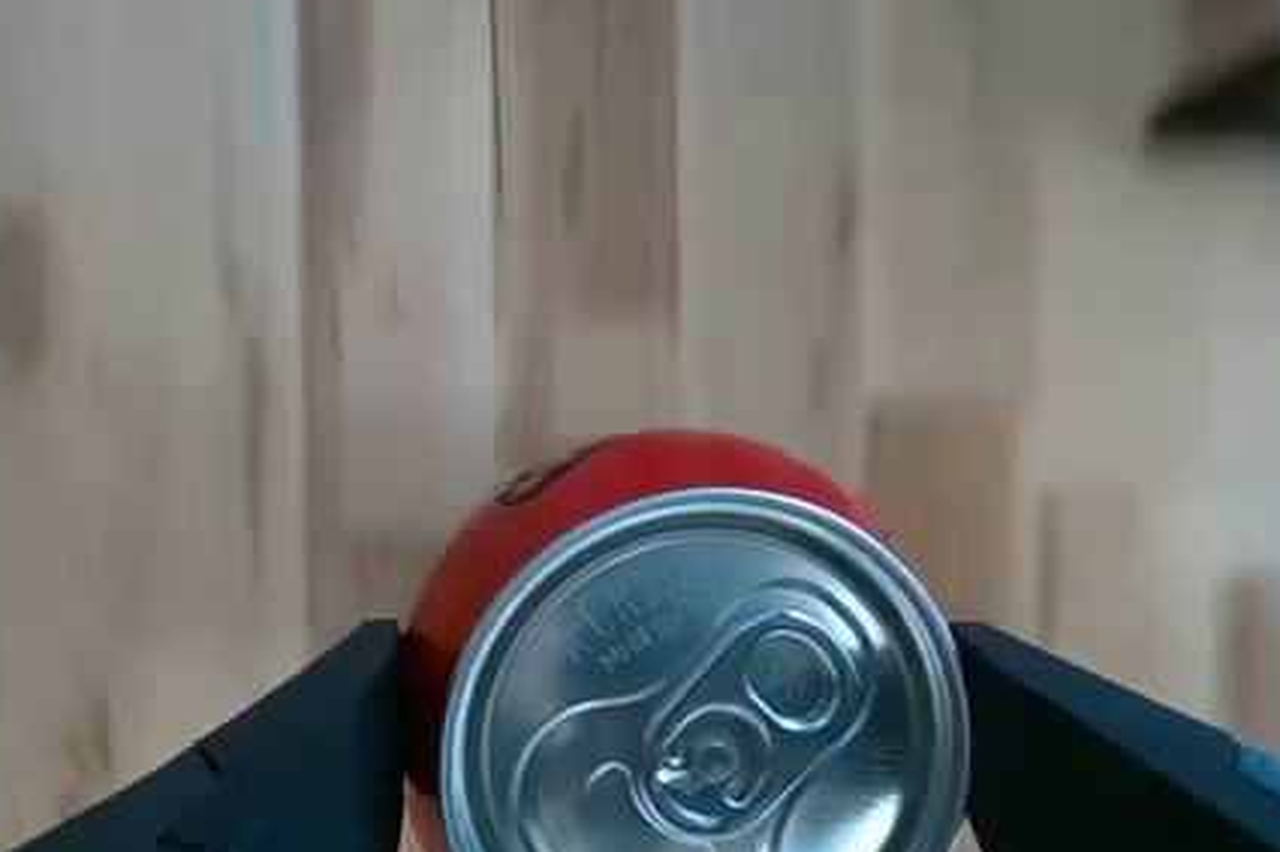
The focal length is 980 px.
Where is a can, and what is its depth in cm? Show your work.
Location: (688, 690)
Edge pixels: (415, 732), (966, 721)
Apparent span = √((966 - 415)² + (732 - 721)²) = 551 px
Actual span ≈ 5.3 cm
Distance = focal length · actual span / apparent span = 980 · 5.3 / 551 = 9.4 cm
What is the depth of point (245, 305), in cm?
22.5
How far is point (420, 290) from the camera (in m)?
0.228
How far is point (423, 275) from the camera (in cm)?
22.8
